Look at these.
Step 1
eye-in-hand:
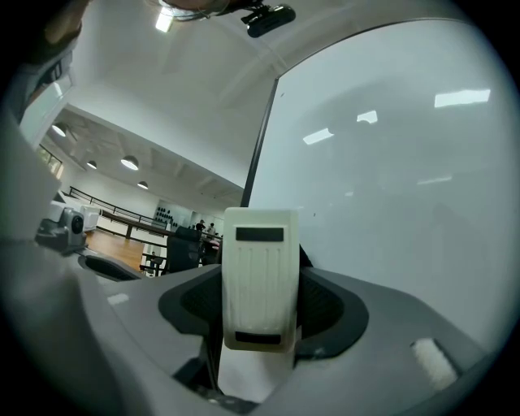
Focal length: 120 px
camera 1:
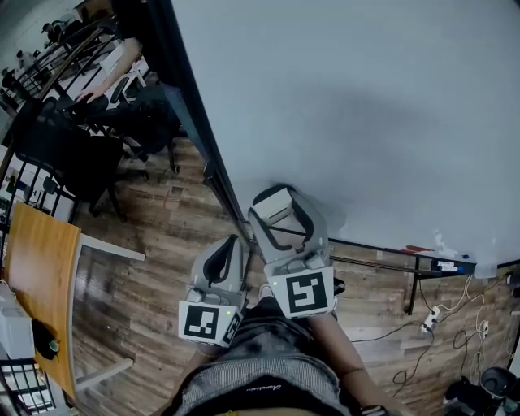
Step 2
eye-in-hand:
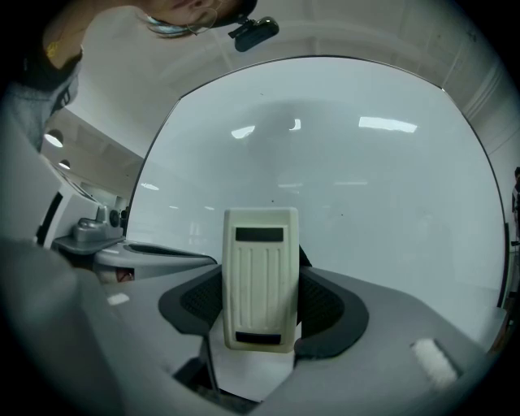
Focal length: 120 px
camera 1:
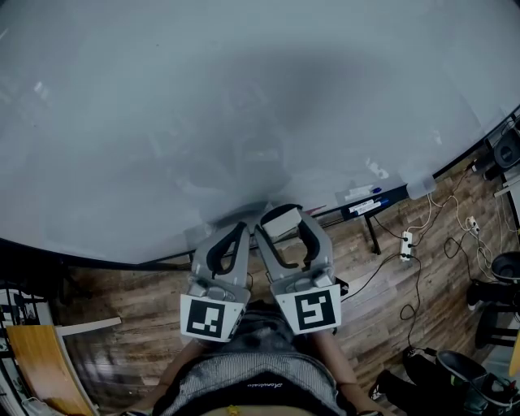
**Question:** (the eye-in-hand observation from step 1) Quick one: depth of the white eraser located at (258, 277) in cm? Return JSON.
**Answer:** {"answer_cm": 7.4}

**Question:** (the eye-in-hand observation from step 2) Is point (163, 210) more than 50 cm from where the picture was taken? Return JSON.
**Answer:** {"answer": false}

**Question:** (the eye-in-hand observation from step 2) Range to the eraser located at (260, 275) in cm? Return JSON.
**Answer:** {"answer_cm": 7.6}

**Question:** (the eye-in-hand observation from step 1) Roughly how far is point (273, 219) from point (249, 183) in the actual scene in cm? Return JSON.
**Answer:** {"answer_cm": 15.8}

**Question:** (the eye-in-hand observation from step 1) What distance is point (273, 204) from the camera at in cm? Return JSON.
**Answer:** {"answer_cm": 17.7}

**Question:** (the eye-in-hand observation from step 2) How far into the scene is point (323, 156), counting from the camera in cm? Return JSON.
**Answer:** {"answer_cm": 17.3}

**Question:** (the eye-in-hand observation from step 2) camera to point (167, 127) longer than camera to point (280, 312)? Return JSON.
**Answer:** {"answer": true}

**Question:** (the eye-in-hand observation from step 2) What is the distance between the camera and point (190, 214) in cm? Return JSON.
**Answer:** {"answer_cm": 21.5}

